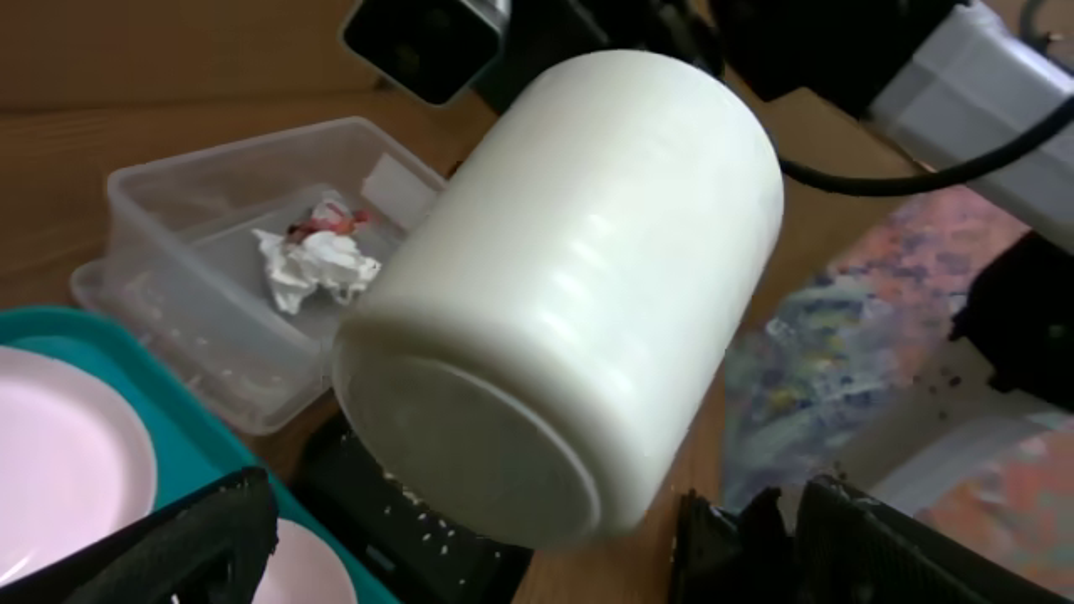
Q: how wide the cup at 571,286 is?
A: About 6.0 centimeters.
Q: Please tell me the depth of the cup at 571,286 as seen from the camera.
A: That's 8.4 centimeters.
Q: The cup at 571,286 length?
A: About 10.5 centimeters.
